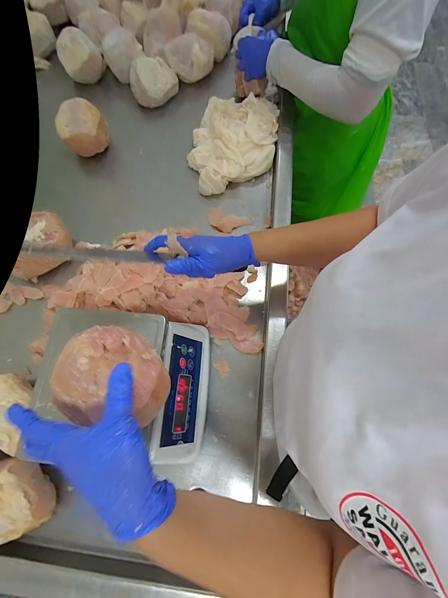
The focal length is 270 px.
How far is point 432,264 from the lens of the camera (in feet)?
0.580

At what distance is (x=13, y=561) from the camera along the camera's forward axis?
39.6 centimetres

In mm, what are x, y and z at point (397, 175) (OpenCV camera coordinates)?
(1133, -806, 1741)

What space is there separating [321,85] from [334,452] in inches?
26.40

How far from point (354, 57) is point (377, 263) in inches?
20.06

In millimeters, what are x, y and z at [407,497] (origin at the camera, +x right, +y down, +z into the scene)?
(114, 123, 165)

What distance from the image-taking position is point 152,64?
76.5 centimetres

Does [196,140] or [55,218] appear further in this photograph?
[196,140]

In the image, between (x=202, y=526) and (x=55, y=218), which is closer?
(x=202, y=526)

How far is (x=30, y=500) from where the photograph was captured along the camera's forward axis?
391mm

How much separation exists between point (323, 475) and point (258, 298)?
0.380 meters

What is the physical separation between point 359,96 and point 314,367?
566 millimetres

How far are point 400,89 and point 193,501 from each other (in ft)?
9.575

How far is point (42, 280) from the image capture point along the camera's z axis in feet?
1.999

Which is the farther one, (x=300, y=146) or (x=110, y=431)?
(x=300, y=146)

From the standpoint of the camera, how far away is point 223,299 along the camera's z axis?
546 millimetres

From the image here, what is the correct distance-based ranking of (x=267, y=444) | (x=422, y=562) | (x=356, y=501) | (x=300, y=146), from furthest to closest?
(x=300, y=146)
(x=267, y=444)
(x=356, y=501)
(x=422, y=562)

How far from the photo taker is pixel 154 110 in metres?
0.798

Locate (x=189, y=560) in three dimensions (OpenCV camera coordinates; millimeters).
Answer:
(-28, 209, 213)

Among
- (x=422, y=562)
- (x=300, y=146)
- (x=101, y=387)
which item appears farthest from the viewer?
(x=300, y=146)

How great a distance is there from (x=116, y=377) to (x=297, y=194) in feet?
3.015

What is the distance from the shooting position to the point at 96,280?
0.548 meters

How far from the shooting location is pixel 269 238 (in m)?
0.381
